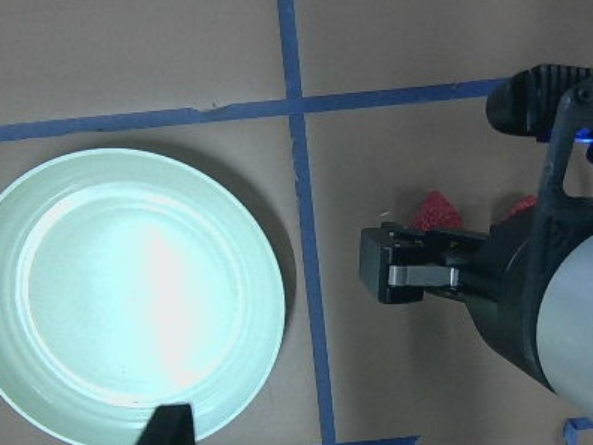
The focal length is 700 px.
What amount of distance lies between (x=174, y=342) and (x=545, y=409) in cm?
25.7

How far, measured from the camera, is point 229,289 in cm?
45.4

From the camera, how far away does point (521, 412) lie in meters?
0.471

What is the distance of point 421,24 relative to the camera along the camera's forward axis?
42.3 centimetres

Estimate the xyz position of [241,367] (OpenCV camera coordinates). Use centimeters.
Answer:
(-3.5, 9.5, 45.8)

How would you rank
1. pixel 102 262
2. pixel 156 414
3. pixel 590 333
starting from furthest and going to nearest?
pixel 102 262
pixel 590 333
pixel 156 414

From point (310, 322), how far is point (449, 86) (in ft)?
0.577

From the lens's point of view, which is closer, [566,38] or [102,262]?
[566,38]

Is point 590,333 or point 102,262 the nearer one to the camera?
point 590,333

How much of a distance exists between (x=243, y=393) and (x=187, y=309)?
0.065 meters

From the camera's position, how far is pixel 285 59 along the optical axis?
43.0 centimetres

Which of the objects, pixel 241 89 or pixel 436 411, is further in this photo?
pixel 436 411

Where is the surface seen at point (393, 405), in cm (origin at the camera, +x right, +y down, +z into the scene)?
(6.6, 12.5, 47.3)

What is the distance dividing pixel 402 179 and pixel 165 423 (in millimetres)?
327

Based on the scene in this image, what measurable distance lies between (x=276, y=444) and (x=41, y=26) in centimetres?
30.5

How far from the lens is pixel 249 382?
45.6 cm

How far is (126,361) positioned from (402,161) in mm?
222

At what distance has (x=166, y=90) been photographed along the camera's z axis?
0.436 metres

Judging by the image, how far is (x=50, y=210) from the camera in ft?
1.463

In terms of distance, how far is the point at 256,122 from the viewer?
43.8cm

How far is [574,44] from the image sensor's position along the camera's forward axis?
42.1cm

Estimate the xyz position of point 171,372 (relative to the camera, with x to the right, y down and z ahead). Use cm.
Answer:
(-8.2, 9.9, 46.8)

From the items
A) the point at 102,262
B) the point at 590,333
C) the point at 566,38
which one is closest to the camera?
the point at 590,333
